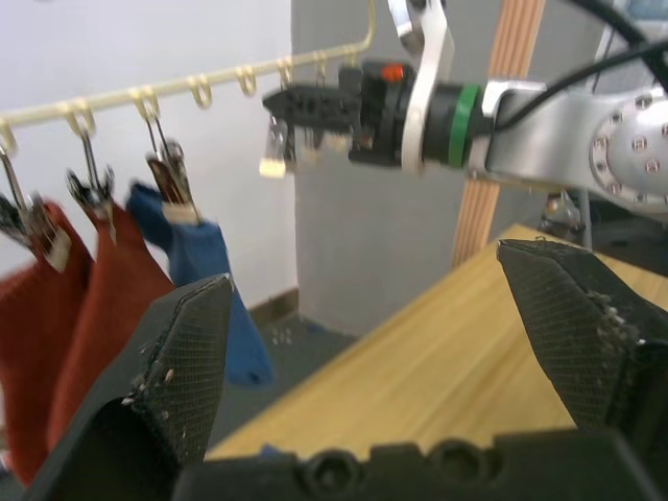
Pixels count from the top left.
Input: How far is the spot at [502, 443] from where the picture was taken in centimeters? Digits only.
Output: 5.4
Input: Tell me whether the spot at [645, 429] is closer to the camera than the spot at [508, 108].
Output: yes
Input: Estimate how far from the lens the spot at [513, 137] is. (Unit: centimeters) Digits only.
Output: 22.8
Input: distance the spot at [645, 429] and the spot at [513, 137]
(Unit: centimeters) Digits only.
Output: 19.5
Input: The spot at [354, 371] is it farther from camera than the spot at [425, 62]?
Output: yes
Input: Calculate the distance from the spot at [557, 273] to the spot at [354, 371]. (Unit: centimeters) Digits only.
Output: 32.5
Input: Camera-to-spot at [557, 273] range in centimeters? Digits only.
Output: 7.9
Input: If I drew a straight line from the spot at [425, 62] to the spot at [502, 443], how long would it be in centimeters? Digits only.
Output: 21.5
